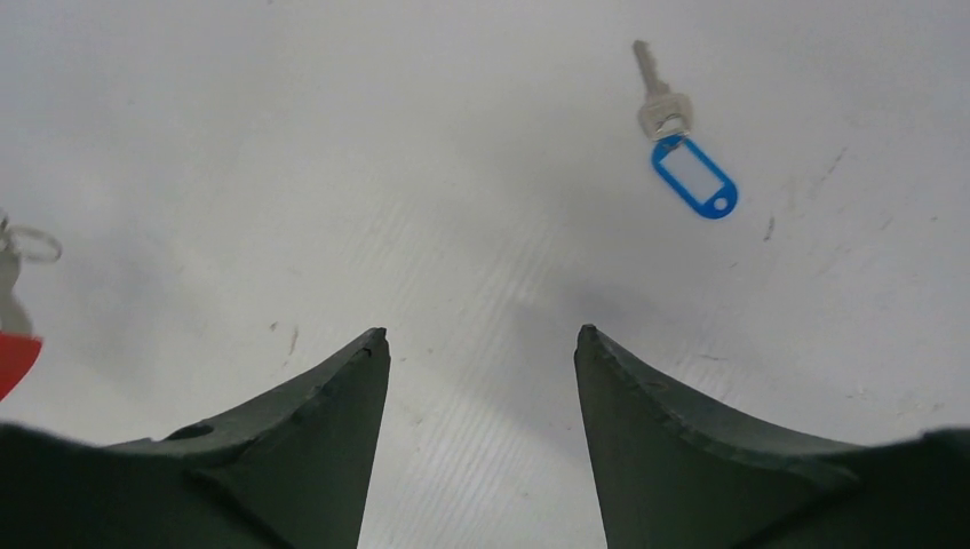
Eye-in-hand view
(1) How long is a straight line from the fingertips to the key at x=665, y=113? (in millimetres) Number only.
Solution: 170
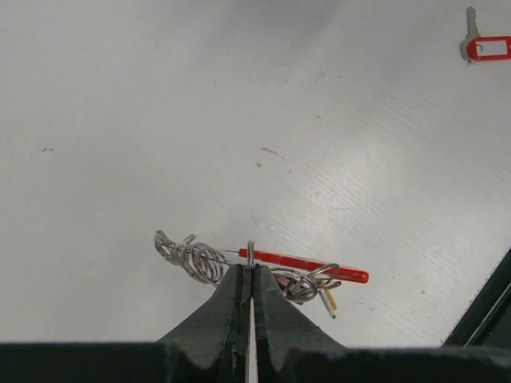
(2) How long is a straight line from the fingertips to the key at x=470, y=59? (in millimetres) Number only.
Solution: 349
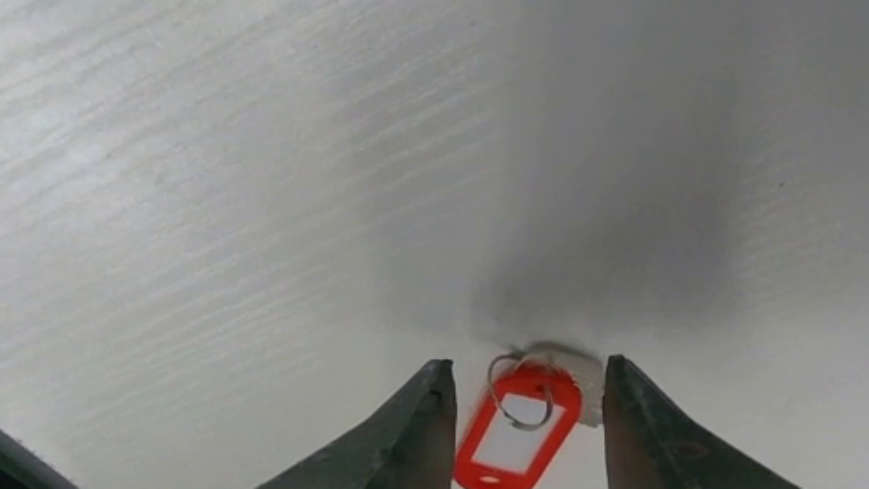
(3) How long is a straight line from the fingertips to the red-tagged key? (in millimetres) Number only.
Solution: 18
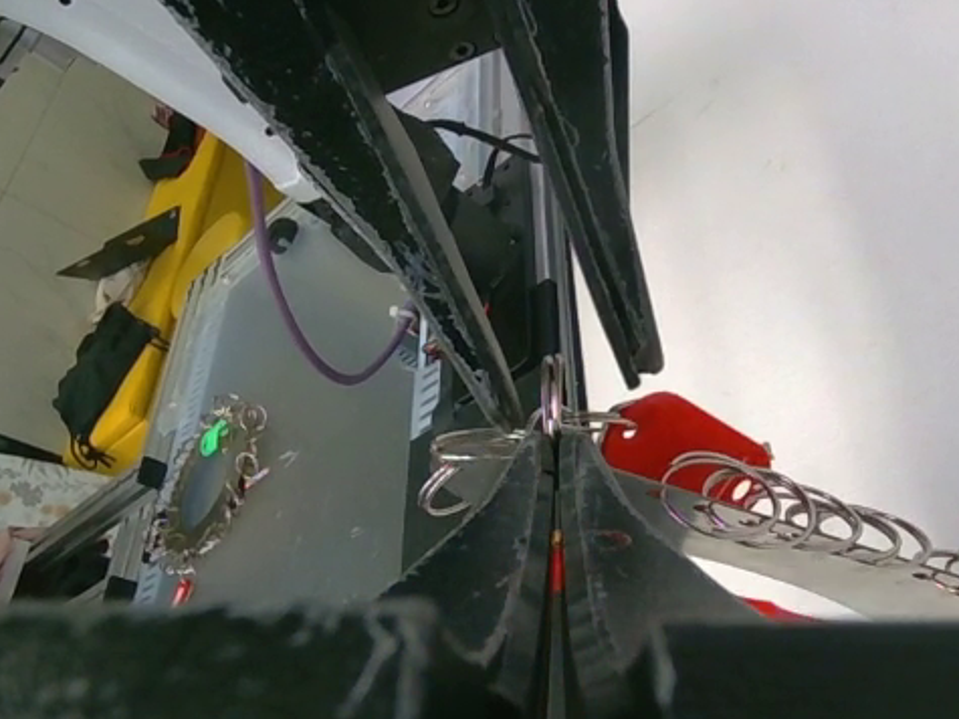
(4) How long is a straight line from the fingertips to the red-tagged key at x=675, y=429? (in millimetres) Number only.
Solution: 32
